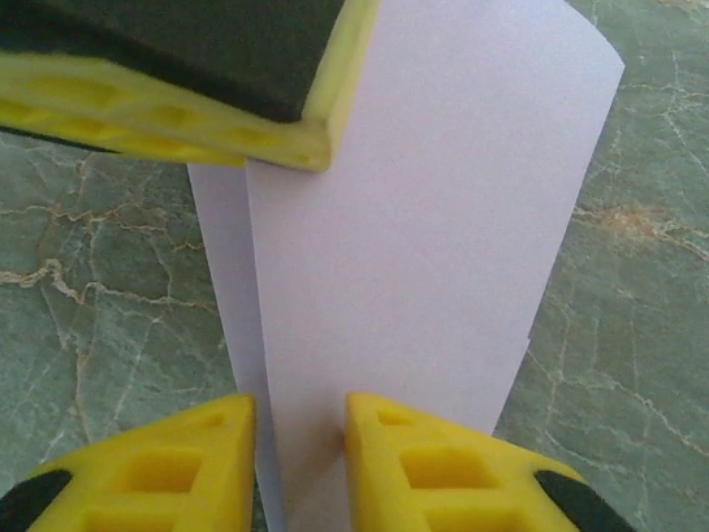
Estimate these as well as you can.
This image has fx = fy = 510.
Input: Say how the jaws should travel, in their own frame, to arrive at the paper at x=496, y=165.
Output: 5.3 cm right, 2.7 cm up, 6.4 cm forward.
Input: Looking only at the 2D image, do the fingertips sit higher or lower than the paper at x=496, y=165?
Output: Lower.
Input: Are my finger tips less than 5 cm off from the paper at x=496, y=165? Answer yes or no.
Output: No.
